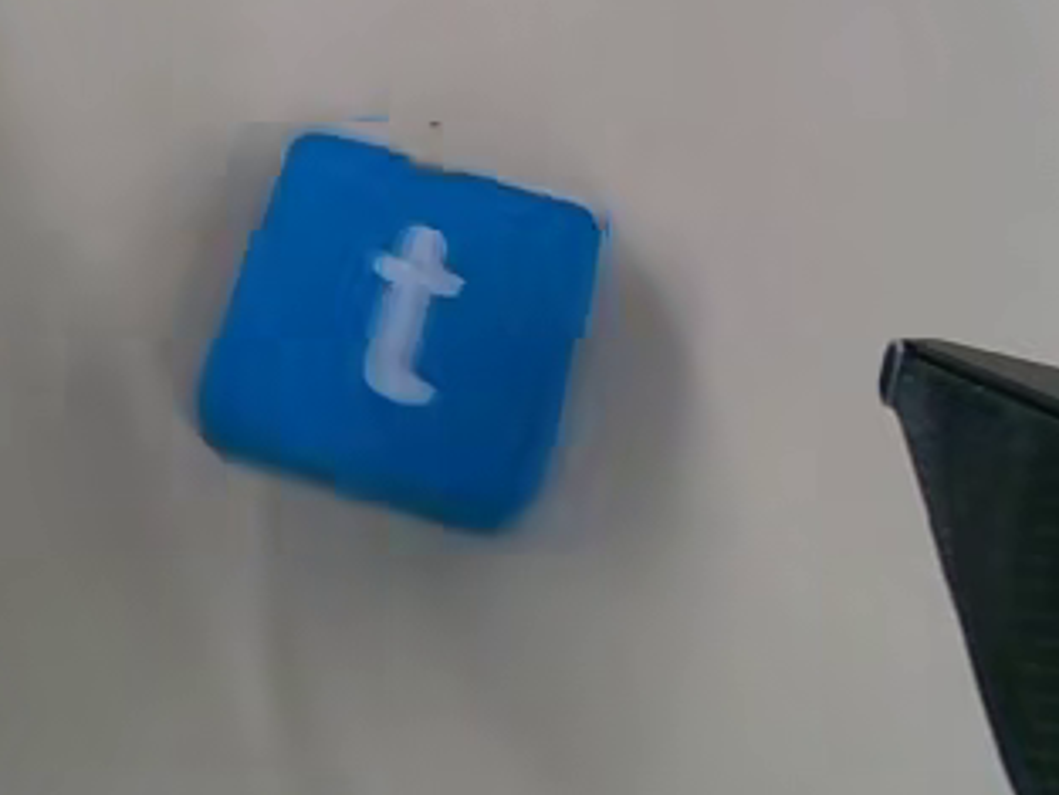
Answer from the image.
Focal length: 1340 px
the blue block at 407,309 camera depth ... 4.7 in
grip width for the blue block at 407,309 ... 1.2 in
